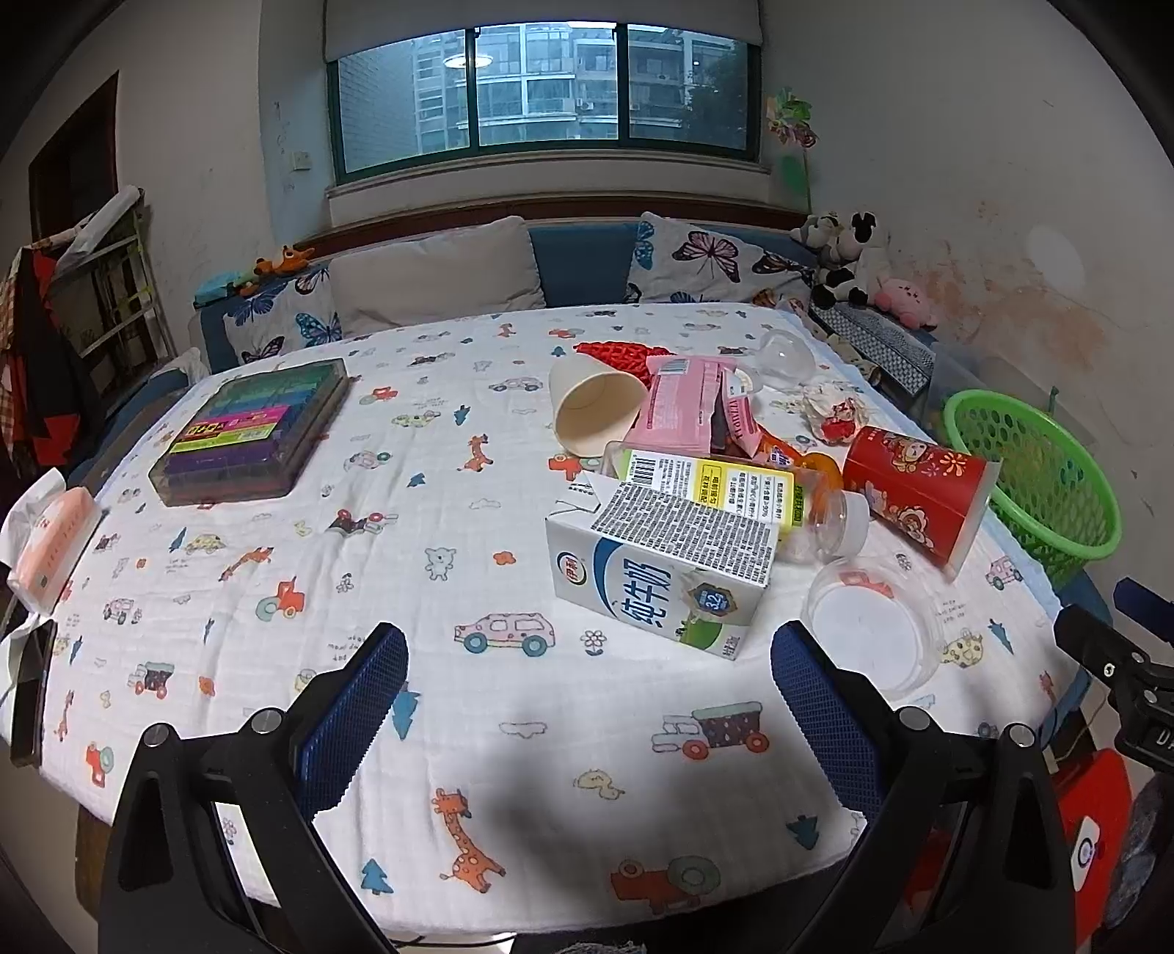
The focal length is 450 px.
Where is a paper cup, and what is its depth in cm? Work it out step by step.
Pixel: (596, 402)
Endpoints: (566, 449), (607, 364)
Span in the image = sqrt((607 - 566)**2 + (449 - 364)**2) = 94 px
Real span ~ 7.3 cm
Distance = focal length * real span / span in the image = 450 * 7.3 / 94 = 34.9 cm
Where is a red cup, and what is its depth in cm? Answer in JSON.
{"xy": [931, 492], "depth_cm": 23.2}
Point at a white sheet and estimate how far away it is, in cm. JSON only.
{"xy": [544, 743], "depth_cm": 18.9}
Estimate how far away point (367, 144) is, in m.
1.436
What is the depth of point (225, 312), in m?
1.052
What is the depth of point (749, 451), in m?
0.290
